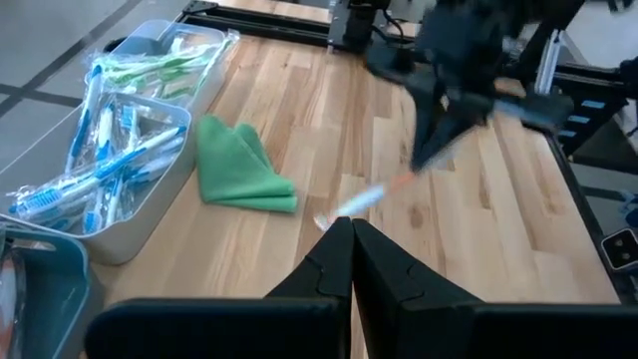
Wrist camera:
(1) What's the z-distance of point [500, 233] from the camera?
A: 44.8 cm
B: 87.9 cm
Solution: A
(2) Need depth of point [389, 114] from the camera.
A: 32.9 cm
B: 58.5 cm
Solution: B
(3) How far is point [476, 218] away from point [500, 233]?
A: 3.7 cm
B: 7.1 cm
Solution: A
(4) In three-dimensional space, how far apart are point [29, 342] and point [311, 159]?
A: 37.2 cm
B: 21.7 cm
Solution: A
(5) Give me the range from the camera to point [476, 218].
A: 100.1 cm
B: 21.1 cm
C: 218.2 cm
D: 45.9 cm
Solution: D
(6) At what distance from the camera does point [311, 159] appear?
A: 49.7 cm
B: 71.0 cm
C: 34.8 cm
D: 24.3 cm
Solution: A
(7) What is the distance between the camera and point [278, 65]?
A: 23.6 cm
B: 64.5 cm
C: 39.0 cm
D: 106.6 cm
Solution: B
(8) Need the farther of point [29, 342] and point [326, 30] from the camera.
A: point [29, 342]
B: point [326, 30]
Solution: B
